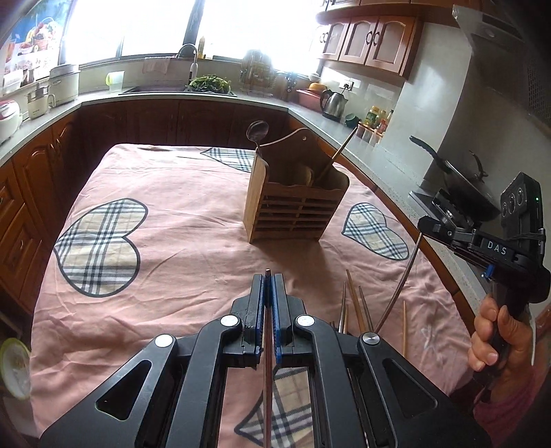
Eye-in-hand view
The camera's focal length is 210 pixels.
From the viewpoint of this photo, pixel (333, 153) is 89.1 centimeters away.
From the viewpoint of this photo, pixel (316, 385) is 5.1 centimeters away.
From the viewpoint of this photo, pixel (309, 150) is 33.3 centimeters away.
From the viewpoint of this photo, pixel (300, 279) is 31.8 centimeters away.
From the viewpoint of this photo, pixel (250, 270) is 30.9 centimeters away.
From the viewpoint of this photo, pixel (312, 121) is 109.1 centimeters away.
